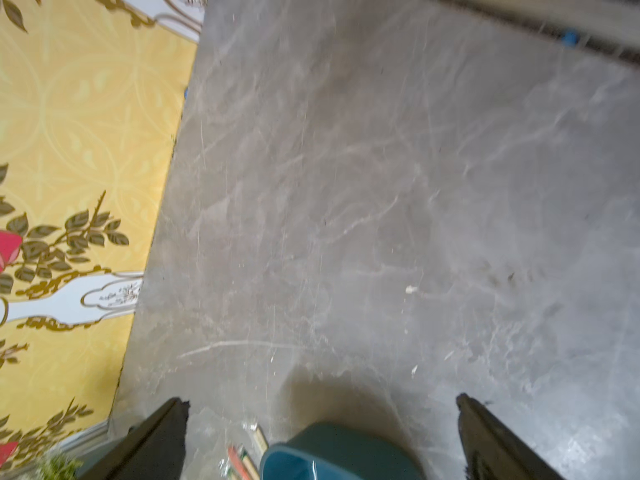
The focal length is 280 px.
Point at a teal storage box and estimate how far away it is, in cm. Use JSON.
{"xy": [336, 464], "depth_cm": 23.1}
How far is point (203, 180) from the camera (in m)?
0.422
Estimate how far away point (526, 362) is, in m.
0.203
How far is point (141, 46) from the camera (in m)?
0.381
